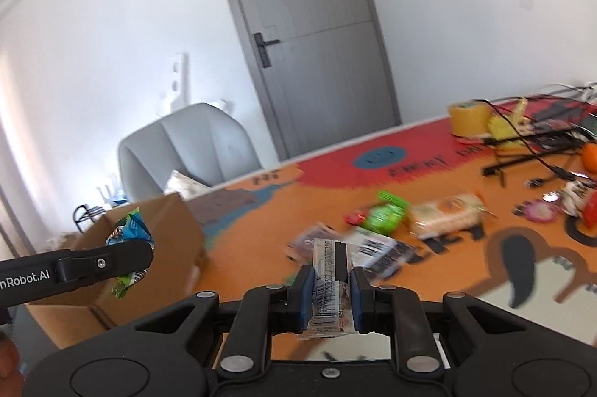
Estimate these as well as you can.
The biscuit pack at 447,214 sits 31.7 centimeters from the camera.
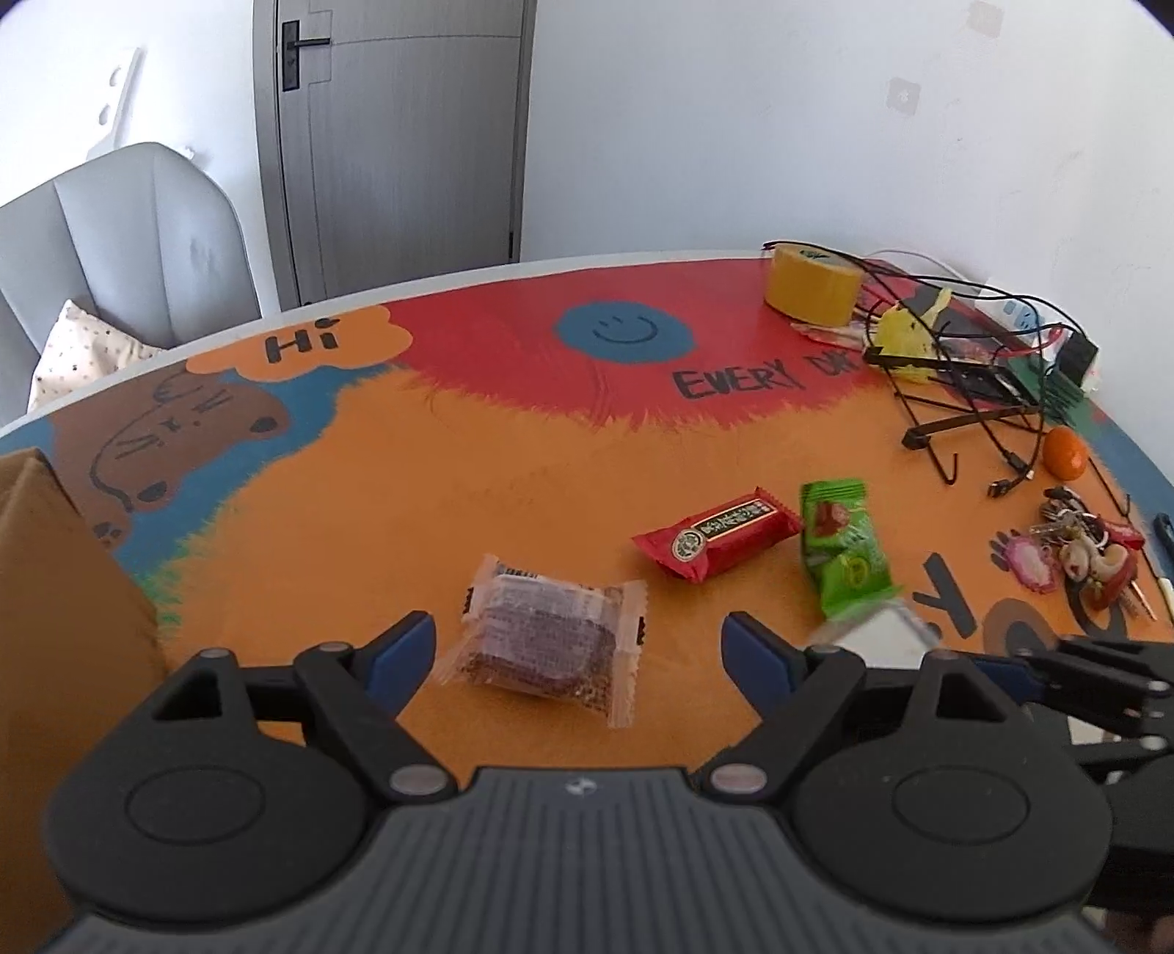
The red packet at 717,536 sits 20.9 centimeters from the camera.
